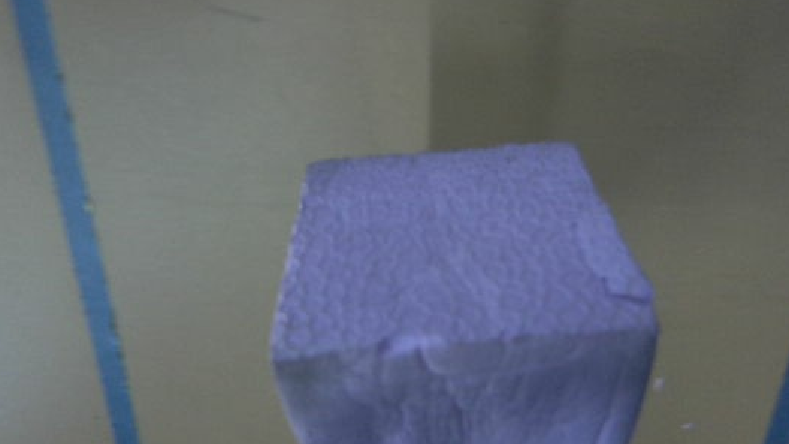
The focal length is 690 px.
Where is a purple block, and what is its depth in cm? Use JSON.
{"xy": [466, 329], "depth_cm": 11.0}
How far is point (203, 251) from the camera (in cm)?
22.9
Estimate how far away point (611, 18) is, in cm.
19.1
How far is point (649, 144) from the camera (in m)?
0.206
